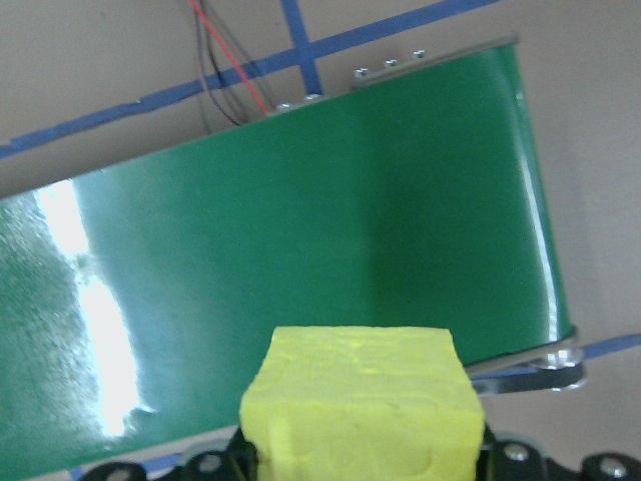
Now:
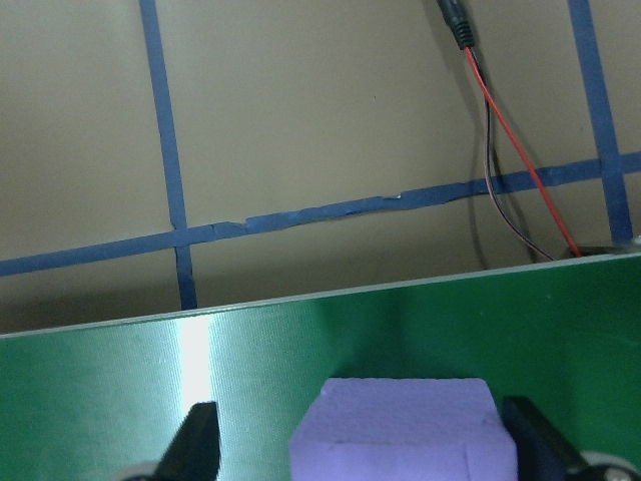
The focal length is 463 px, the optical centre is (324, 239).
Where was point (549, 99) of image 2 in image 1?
[248, 0]
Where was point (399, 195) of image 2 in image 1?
[139, 100]
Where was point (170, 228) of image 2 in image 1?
out of view
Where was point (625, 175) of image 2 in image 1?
[315, 60]
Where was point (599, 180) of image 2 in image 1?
[296, 67]
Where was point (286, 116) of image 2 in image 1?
[25, 38]
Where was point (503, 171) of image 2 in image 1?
[220, 69]
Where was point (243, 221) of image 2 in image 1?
[8, 143]
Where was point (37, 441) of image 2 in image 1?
out of view
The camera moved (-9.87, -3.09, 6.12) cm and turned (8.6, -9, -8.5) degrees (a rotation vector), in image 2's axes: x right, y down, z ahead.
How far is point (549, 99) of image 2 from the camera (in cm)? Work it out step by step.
Same point in image 1: (248, 0)
Lens distortion: small
Without the rotation = (248, 0) rotated by (-8.6, 9, 8.5) degrees = (352, 81)
Parallax in x = 352 - 549 = -197 px
Pixels from centre = 352 - 324 = 28 px
Depth = (focal length * move right - pixels from centre * move ahead) / parallax = (463 * (-9.87) - 28 * 6.12) / (-197) = (-4569.81 - 171.36) / (-197) = -4741.17 / (-197) = 24.1 cm
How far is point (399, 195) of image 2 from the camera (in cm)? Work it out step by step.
Same point in image 1: (139, 100)
Lens distortion: small
Without the rotation = (139, 100) rotated by (-8.6, 9, 8.5) degrees = (239, 159)
Parallax in x = 239 - 399 = -160 px
Pixels from centre = 239 - 324 = -85 px
Depth = (focal length * move right - pixels from centre * move ahead) / parallax = (463 * (-9.87) - (-85) * 6.12) / (-160) = (-4569.81 - (-520.2)) / (-160) = -4049.61 / (-160) = 25.3 cm
